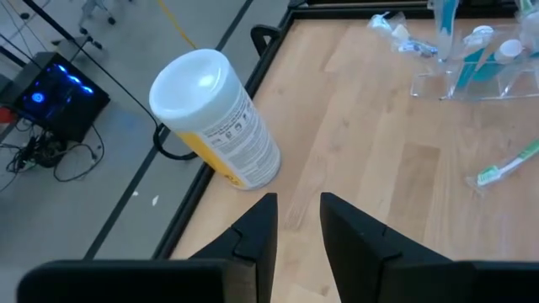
- How far ahead, along the approach direction, is the toothbrush located at (493, 173) from the gripper fingers in millimetres? Format: JSON
- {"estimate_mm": 230}
- Lateral shift needed to align the end effector with the toothbrush located at (493, 173) in millimetres? Format: JSON Count right as positive.
- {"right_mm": 281}
